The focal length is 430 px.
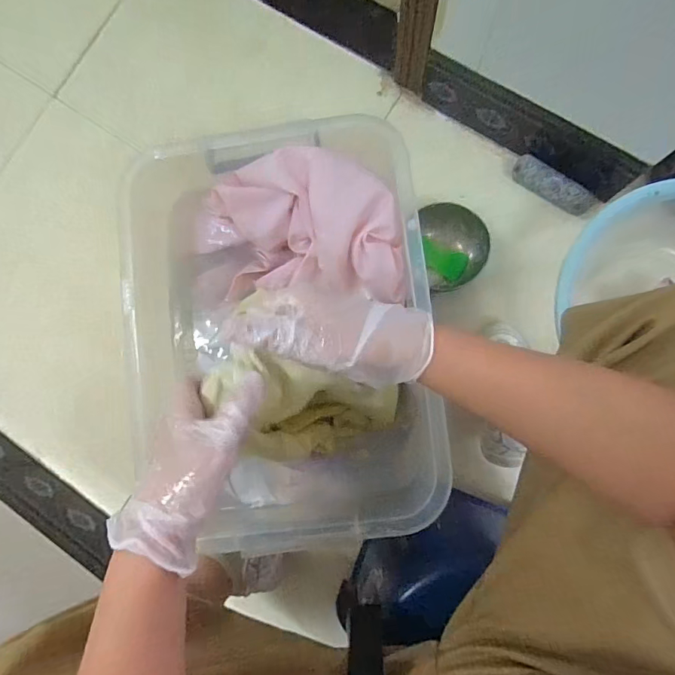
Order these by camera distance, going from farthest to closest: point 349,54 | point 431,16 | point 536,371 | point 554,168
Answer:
point 349,54
point 554,168
point 431,16
point 536,371

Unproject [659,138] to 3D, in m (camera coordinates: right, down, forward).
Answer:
(0.428, -0.265, 0.573)

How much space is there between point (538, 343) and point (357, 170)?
0.429m

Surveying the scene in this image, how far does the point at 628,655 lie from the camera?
31.7cm

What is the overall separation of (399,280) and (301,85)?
1.733 feet

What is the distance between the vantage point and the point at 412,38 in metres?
0.690

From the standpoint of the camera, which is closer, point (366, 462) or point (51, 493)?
point (366, 462)

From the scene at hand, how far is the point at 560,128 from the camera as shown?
659 millimetres

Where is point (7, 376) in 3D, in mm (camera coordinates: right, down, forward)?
(-622, 73, 812)

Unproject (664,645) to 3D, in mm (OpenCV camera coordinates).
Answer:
(228, 216, 301)

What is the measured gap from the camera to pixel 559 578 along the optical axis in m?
0.355

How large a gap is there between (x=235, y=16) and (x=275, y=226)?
50.4 cm

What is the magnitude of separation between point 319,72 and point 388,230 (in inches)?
19.13

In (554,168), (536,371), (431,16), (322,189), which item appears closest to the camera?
(536,371)

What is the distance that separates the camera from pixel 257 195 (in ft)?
1.749

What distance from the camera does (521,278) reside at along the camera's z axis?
0.766m

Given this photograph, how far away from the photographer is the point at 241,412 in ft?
0.941

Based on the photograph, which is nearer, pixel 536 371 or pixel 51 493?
pixel 536 371

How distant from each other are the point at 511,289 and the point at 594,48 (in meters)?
0.356

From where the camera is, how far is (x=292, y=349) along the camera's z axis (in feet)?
0.951

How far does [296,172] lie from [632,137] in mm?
471

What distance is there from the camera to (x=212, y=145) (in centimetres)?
55.1

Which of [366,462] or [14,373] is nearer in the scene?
[366,462]
